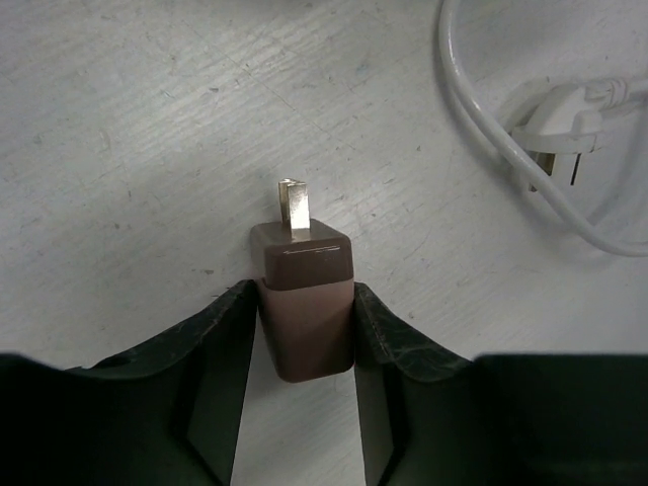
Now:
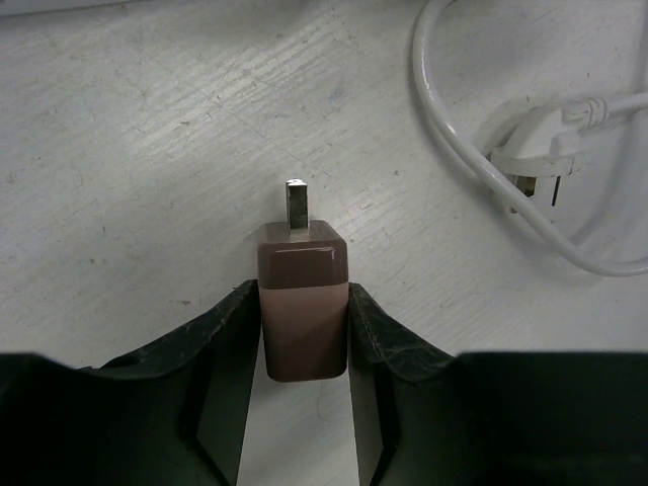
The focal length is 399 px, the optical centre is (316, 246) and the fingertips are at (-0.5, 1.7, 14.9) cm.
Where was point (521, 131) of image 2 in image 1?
[544, 109]
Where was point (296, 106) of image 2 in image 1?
[323, 77]
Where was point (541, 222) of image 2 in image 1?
[561, 199]
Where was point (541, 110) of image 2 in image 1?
[563, 89]
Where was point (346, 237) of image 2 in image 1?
[369, 212]
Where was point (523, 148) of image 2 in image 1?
[546, 125]
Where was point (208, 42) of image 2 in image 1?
[238, 8]
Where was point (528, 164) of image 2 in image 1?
[550, 140]
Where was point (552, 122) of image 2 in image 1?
[575, 99]
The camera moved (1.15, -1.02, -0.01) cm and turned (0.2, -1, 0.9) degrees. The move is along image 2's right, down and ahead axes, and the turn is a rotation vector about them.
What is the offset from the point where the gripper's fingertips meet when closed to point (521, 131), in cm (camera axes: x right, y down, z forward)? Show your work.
In image 1: (544, 109)
Lens distortion: small
With the camera's turn undone = (544, 109) rotated by (-0.2, 1, -0.9) degrees = (551, 106)
Shift in x = 551 - 521 = 30 px
Pixels from centre = 551 - 316 = 235 px
Depth = (focal length × move right - pixels from centre × move ahead) / shift = (399 × 1.15 - 235 × (-0.01)) / 30 = (458.85 - (-2.35)) / 30 = 461.2 / 30 = 15.4 cm
Right of the camera = (x - centre x) × depth / focal length = (521 - 316) × 15.4 / 399 = 7.9 cm
Down from the camera = (y - centre y) × depth / focal length = (131 - 246) × 15.4 / 399 = -4.4 cm
Offset = (right, down, depth) - fingertips = (7.9, -4.4, 15.4) - (-0.5, 1.7, 14.9) = (8.4, -6.1, 0.5) cm
Between the fingers? no
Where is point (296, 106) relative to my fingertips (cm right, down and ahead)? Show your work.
In image 1: (323, 77)
Lens distortion: small
With the camera's turn undone = (323, 77) rotated by (-0.2, 1, -0.9) degrees = (327, 78)
Shift in x = 327 - 296 = 31 px
Pixels from centre = 327 - 316 = 11 px
Depth = (focal length × move right - pixels from centre × move ahead) / shift = (399 × 1.15 - 11 × (-0.01)) / 31 = (458.85 - (-0.11)) / 31 = 458.96 / 31 = 14.8 cm
Right of the camera = (x - centre x) × depth / focal length = (296 - 316) × 14.8 / 399 = -0.7 cm
Down from the camera = (y - centre y) × depth / focal length = (106 - 246) × 14.8 / 399 = -5.2 cm
Offset = (right, down, depth) - fingertips = (-0.7, -5.2, 14.8) - (-0.5, 1.7, 14.9) = (-0.2, -6.9, -0.1) cm
Between the fingers? no
